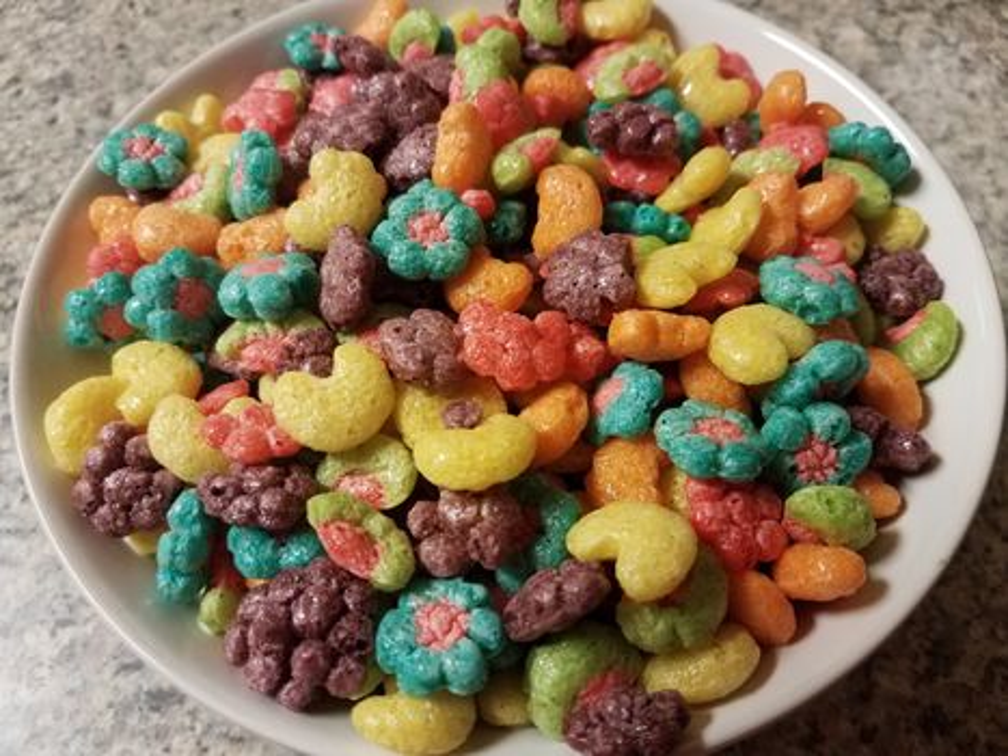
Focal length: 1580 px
What distance is the brown cereal piece @ column 305, row 633 from the camera at? Tell me briefly.
=> Its depth is about 19.5 centimetres.
Report the depth value at pixel column 691, row 383. Tell me briefly.
=> Depth: 21.1 centimetres.
Can you tell how far the flower-shaped cereal piece @ column 441, row 638 is from the camera? Tell me briefly.
=> It's roughly 19.2 centimetres from the lens.
The green cereal piece @ column 573, row 670 is how far from the camera? Tell me briefly.
=> 19.1 centimetres, roughly.
Length of the straight line joining the green cereal piece @ column 573, row 670 and the flower-shaped cereal piece @ column 441, row 638? Tell me briefly.
=> ~1.6 centimetres
what is distance between the orange cereal piece @ column 657, row 335 and the blue cereal piece @ column 819, row 376
Tell me briefly.
=> 2.2 centimetres
Would you say the blue cereal piece @ column 819, row 376 lies more than 50 centimetres from where the camera is? Reply YES or NO.
=> NO
I'd like to know the distance between pixel column 242, row 297 and the brown cereal piece @ column 305, row 633. Tell me briefly.
=> I'd say 4.8 centimetres.
